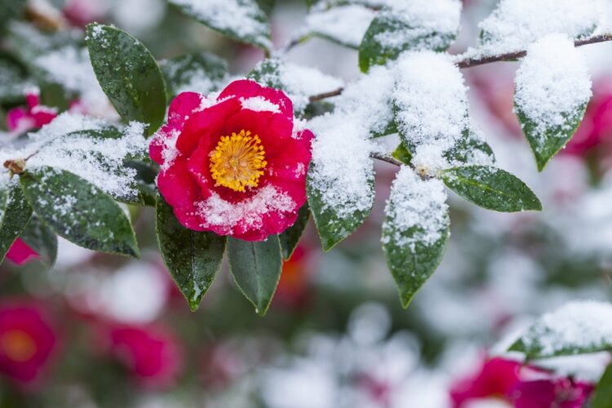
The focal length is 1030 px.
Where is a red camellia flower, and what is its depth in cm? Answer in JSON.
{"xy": [232, 161], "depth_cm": 46.1}
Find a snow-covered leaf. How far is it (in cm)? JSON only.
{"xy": [414, 230], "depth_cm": 42.0}
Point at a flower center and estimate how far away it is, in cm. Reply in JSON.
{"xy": [237, 161], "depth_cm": 46.2}
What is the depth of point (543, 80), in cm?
43.5
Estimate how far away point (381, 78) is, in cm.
47.8
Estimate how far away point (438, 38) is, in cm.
48.6
